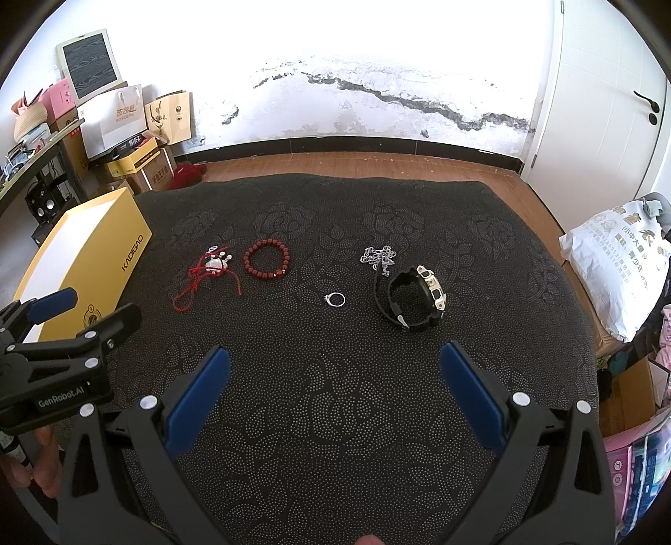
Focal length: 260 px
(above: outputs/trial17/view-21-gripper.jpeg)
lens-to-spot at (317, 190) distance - 418 millimetres
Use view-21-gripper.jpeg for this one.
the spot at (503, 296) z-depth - 273 millimetres
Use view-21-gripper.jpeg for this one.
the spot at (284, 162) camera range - 1431 millimetres
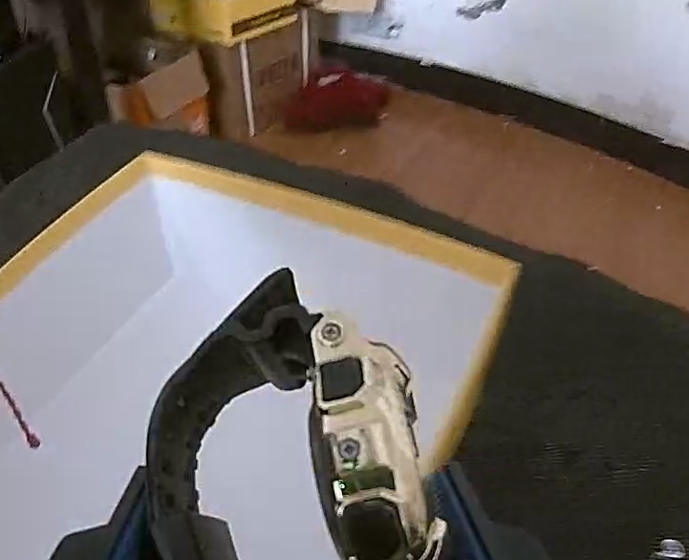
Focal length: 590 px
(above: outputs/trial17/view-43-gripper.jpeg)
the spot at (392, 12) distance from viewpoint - 1546 millimetres
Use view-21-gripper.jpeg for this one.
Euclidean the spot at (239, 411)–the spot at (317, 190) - 350 millimetres
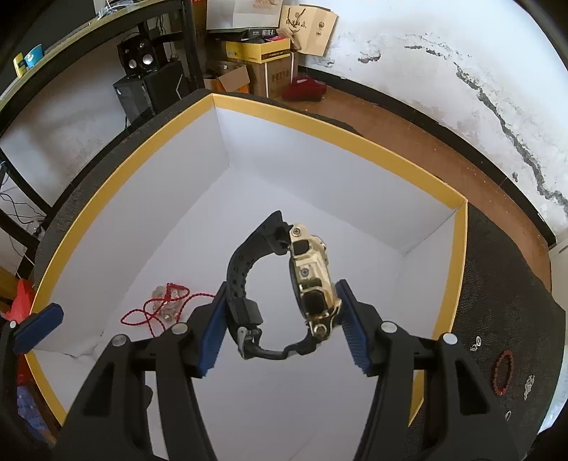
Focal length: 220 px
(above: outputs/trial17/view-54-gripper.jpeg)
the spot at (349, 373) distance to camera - 156 millimetres
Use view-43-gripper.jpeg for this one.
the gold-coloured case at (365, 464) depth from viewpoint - 83 millimetres
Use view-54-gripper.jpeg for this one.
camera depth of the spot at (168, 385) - 46 millimetres
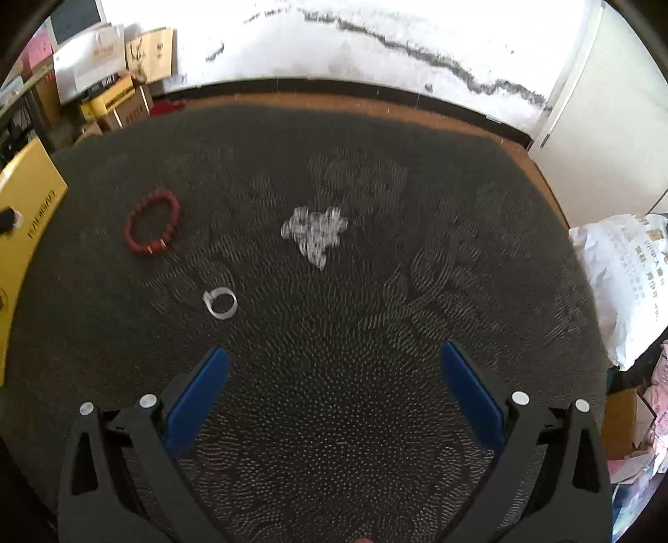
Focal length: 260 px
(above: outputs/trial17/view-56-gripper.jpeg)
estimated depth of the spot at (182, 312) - 143 millimetres
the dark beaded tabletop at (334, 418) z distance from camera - 123 millimetres
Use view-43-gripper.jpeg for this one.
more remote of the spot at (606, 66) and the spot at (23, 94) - The spot at (606, 66)
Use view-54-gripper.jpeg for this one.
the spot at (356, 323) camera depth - 78 millimetres
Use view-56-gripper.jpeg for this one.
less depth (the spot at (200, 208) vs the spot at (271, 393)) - The spot at (271, 393)
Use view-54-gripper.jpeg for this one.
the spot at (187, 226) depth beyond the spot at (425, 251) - 61 millimetres
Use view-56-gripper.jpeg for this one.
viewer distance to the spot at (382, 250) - 175 millimetres
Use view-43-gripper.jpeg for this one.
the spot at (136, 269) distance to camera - 379 millimetres
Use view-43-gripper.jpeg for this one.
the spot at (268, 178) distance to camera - 537 millimetres
